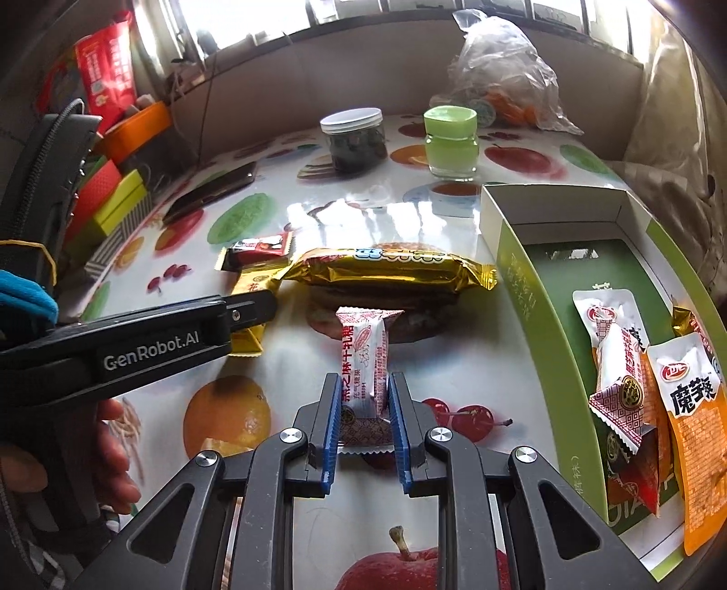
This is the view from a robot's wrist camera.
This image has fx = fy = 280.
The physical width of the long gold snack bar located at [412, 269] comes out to 2.2 centimeters.
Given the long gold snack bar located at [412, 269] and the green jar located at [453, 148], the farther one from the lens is the green jar.
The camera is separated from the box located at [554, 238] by 16.4 centimeters.
